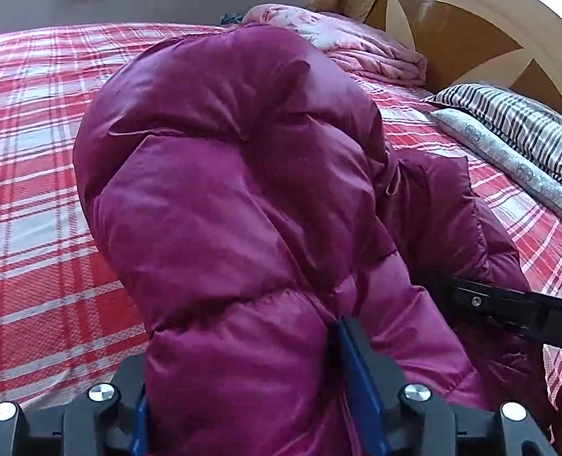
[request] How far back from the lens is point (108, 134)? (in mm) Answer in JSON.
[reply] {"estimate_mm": 104}
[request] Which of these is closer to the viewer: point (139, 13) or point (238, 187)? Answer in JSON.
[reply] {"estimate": "point (238, 187)"}
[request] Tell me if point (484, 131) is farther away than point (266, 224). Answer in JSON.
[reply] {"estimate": true}
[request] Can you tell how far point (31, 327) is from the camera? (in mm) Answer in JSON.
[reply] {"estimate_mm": 168}
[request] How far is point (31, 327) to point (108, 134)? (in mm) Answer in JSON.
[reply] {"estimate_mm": 149}
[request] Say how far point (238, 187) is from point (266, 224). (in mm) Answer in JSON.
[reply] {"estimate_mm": 14}
